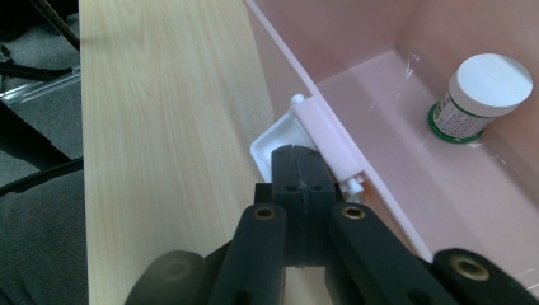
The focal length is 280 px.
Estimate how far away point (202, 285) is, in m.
0.056
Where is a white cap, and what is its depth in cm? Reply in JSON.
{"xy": [491, 85], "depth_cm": 16.9}
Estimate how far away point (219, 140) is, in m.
0.244
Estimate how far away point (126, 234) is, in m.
0.220
